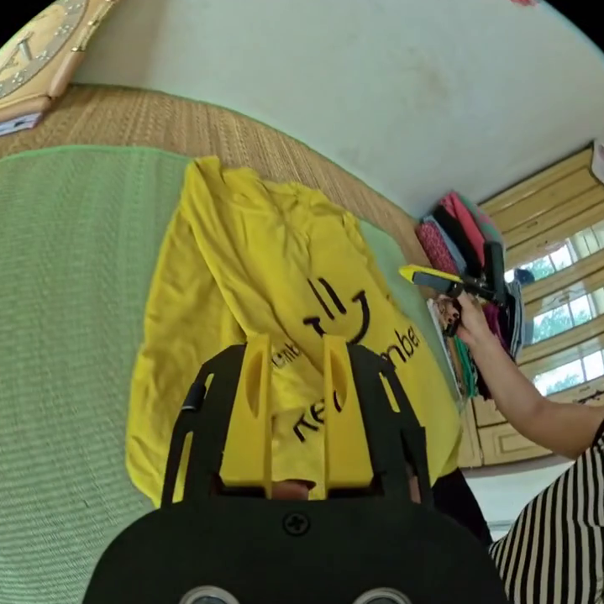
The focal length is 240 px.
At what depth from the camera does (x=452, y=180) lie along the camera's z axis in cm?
90.4

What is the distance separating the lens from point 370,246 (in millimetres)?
551

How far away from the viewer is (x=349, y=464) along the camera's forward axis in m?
0.057

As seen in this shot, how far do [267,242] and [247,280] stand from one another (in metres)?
0.073

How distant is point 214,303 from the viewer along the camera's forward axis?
0.225 metres

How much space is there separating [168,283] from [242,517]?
0.683 ft

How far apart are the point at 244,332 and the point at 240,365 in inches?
5.52

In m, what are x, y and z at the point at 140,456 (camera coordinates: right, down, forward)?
(-0.109, 0.098, 0.112)

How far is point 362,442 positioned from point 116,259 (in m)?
0.239

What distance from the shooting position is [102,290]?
0.531 feet

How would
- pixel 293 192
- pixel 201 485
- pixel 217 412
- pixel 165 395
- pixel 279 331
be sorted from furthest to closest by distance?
pixel 293 192 > pixel 279 331 > pixel 165 395 > pixel 217 412 > pixel 201 485

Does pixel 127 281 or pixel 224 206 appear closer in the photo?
pixel 127 281

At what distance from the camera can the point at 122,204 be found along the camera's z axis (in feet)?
0.669

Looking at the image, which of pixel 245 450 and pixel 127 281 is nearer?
pixel 245 450

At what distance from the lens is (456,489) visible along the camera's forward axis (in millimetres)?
334

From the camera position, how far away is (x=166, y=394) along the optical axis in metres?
0.153

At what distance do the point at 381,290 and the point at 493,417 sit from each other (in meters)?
1.302

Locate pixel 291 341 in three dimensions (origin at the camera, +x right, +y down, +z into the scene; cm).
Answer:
(-1.2, 4.4, 26.5)

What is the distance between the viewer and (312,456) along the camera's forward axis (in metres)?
0.210

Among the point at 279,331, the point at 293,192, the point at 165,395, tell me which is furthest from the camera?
the point at 293,192

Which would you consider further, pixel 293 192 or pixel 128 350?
pixel 293 192

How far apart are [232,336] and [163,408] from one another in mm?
94

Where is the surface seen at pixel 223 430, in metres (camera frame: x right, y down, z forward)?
(-0.026, 0.041, 0.067)
